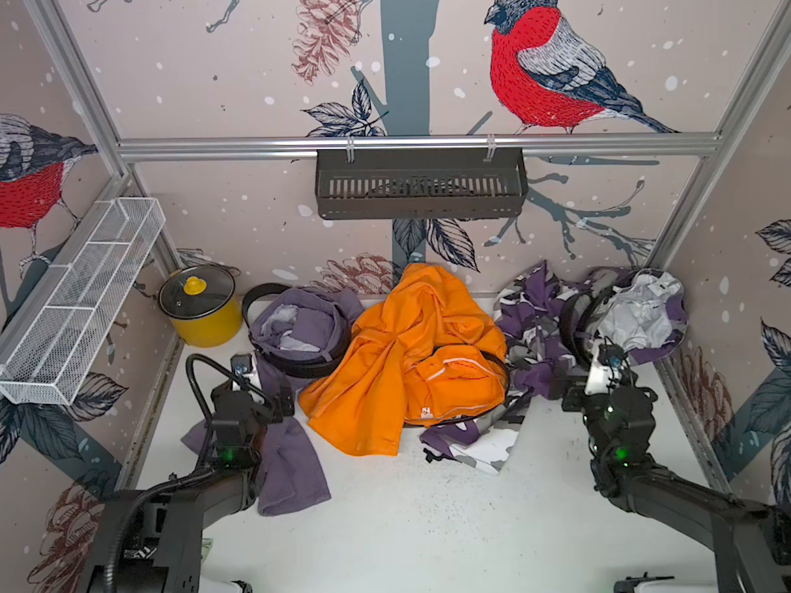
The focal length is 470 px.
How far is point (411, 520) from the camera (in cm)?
86.7
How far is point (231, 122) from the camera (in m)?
0.94
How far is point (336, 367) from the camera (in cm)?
101.5
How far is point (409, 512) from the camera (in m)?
0.88
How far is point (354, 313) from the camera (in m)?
1.13
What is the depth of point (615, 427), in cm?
68.7
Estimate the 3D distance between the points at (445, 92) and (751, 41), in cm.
52.8
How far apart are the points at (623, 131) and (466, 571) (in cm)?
89.6
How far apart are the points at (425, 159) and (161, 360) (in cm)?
78.9
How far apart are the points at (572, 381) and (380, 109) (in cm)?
62.9
